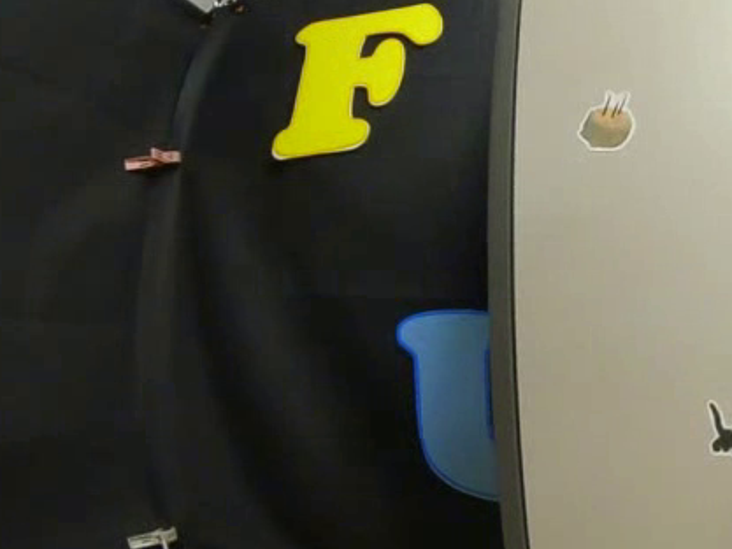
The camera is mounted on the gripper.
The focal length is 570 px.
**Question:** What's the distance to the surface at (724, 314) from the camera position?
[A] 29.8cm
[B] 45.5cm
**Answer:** [A]

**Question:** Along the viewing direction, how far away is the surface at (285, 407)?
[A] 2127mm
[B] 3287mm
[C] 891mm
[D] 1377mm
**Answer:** [C]

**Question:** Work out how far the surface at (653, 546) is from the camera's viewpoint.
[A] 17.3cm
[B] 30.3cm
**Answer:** [B]

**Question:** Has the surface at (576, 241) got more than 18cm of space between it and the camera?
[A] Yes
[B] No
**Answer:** [A]

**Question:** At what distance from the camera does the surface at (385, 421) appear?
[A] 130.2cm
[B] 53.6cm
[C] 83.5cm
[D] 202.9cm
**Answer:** [C]

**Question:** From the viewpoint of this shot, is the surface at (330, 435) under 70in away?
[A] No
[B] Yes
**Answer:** [B]

